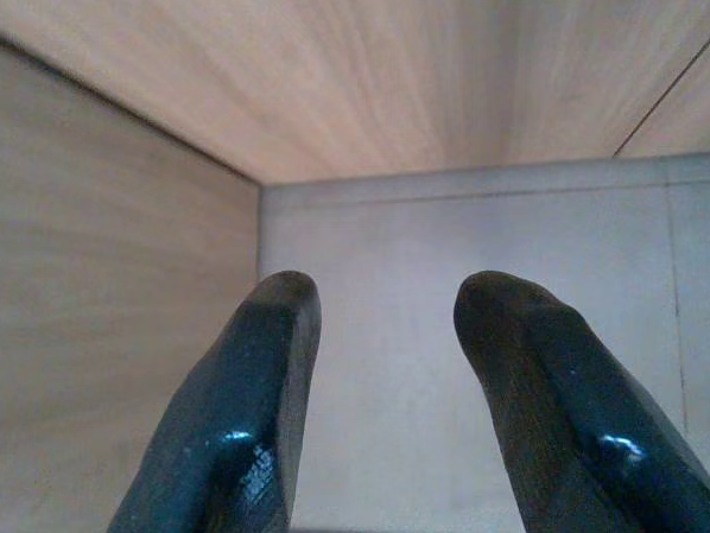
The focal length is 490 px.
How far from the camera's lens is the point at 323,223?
29.17 inches

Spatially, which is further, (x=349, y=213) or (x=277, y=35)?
(x=349, y=213)

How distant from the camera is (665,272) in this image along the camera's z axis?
0.635m

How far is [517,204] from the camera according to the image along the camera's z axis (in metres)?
0.678

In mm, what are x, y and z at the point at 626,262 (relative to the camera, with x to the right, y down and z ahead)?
(366, -5, 646)

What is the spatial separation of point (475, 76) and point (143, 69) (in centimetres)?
27.7

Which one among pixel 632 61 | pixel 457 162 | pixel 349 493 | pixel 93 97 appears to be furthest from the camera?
pixel 349 493

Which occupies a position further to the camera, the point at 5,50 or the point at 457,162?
the point at 457,162

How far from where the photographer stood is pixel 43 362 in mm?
384

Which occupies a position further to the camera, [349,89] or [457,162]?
[457,162]

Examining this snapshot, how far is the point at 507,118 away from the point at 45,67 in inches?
16.63

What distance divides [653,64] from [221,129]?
0.412m

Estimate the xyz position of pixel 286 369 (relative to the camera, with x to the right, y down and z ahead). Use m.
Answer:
(-0.009, 0.014, 0.064)

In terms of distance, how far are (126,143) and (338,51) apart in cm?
23.6

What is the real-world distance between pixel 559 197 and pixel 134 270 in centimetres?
54.5

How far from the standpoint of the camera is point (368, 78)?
41.4 cm

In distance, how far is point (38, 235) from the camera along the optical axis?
14.96 inches

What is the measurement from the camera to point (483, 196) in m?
0.688

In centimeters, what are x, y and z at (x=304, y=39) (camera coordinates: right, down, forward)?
(-3.7, -16.7, 35.2)

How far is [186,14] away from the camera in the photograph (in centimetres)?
32.1

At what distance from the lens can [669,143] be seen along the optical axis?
0.574m

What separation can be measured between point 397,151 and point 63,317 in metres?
0.398

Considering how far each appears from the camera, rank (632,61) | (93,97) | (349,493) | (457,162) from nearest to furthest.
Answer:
(632,61), (93,97), (457,162), (349,493)
